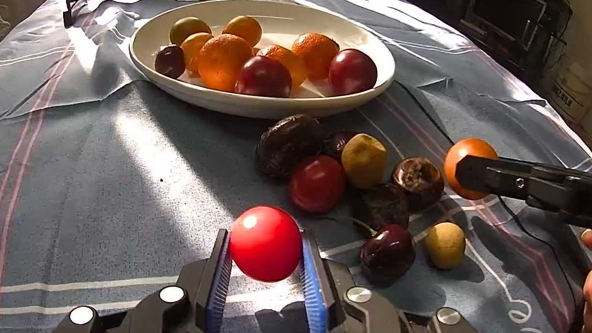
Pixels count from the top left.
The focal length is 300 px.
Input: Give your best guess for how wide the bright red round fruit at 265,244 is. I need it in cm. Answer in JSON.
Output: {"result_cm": 2.8}
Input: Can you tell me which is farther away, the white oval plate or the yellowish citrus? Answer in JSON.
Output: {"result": "white oval plate"}
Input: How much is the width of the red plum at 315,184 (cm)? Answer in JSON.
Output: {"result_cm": 3.0}
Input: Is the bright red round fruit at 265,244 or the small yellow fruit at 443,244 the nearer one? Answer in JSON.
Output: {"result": "bright red round fruit"}
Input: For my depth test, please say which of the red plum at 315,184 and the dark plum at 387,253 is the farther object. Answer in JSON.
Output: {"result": "red plum"}
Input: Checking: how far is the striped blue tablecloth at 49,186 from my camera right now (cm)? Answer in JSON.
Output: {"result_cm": 15.8}
